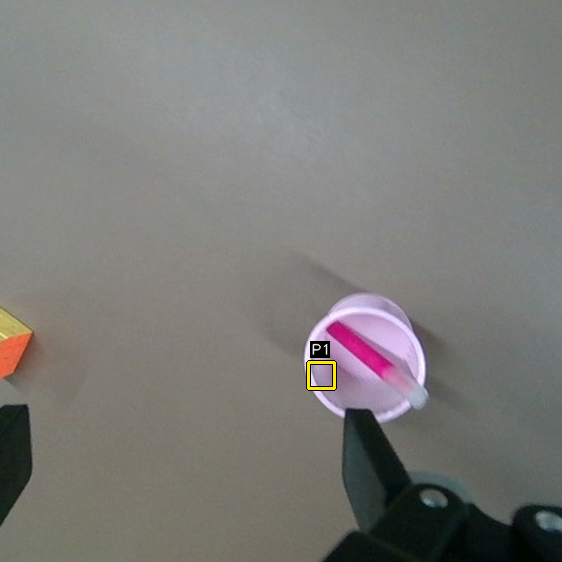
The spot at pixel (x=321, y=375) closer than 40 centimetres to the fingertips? yes
